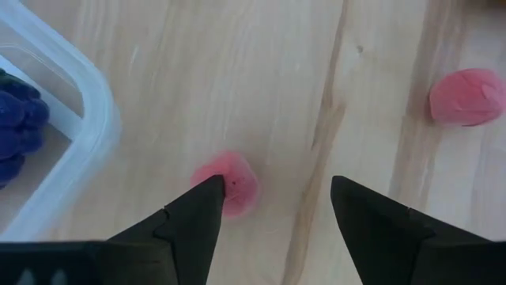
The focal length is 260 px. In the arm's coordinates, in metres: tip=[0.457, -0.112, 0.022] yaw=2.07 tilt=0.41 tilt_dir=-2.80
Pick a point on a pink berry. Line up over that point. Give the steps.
Pink berry: pixel (229, 181)
Spot straight below the gripper: (270, 183)
Offset right in the image ≈ -0.022 m
Offset up in the image ≈ 0.002 m
Image right, in the arm's axes = (cos(yaw), sin(yaw)) = (cos(2.07), sin(2.07)) = (-0.479, 0.878)
Image up, in the arm's axes = (-sin(yaw), cos(yaw)) = (-0.878, -0.479)
Move = offset right · image right + offset up · image up = -0.022 · (-0.479, 0.878) + 0.002 · (-0.878, -0.479) = (0.009, -0.020) m
Target = tip + move = (0.457, -0.112) + (0.009, -0.020) = (0.466, -0.132) m
Distance to move = √(0.009² + (-0.020)²) = 0.022 m
Lined up already (within 0.02 m)? 0.022 ≥ 0.02, so no
